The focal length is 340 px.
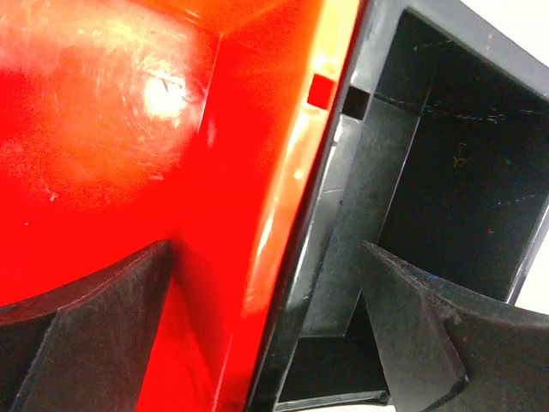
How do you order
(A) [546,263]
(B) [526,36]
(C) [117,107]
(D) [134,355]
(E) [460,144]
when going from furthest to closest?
(A) [546,263], (B) [526,36], (E) [460,144], (C) [117,107], (D) [134,355]

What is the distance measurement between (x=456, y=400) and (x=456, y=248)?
10.3 centimetres

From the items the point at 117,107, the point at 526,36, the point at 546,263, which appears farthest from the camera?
the point at 546,263

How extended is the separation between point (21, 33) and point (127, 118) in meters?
0.041

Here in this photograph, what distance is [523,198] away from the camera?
14.2cm

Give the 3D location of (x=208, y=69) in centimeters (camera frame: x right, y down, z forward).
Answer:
(-2.5, -5.8, 14.0)

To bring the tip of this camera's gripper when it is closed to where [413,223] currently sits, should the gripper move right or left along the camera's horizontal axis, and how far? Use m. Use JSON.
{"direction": "right", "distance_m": 0.082}

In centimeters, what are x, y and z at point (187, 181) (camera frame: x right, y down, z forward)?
(-3.5, -1.2, 14.7)

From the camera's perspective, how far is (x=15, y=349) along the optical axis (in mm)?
58

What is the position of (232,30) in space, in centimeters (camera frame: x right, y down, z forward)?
(-1.4, -7.0, 13.1)

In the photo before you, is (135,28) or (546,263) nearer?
(135,28)

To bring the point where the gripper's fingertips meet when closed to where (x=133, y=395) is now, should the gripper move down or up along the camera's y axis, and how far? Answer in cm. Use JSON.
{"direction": "down", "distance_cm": 4.3}

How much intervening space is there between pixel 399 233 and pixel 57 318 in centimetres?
17.1

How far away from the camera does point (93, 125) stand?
5.01 inches

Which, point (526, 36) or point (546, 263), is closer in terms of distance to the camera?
point (526, 36)

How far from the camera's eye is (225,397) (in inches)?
3.93

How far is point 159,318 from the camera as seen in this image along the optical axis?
0.133 meters

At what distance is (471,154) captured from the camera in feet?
0.540

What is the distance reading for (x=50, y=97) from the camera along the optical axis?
0.391ft

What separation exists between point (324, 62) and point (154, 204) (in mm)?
92

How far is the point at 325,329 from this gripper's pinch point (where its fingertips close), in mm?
89

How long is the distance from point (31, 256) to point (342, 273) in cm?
15.5

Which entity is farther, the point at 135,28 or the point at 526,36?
the point at 526,36

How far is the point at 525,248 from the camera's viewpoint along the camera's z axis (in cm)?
13.8

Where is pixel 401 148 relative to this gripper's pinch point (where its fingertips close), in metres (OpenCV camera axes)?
(0.078, -0.053, 0.043)

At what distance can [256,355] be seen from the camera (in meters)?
0.101

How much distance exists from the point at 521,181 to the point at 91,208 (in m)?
0.182
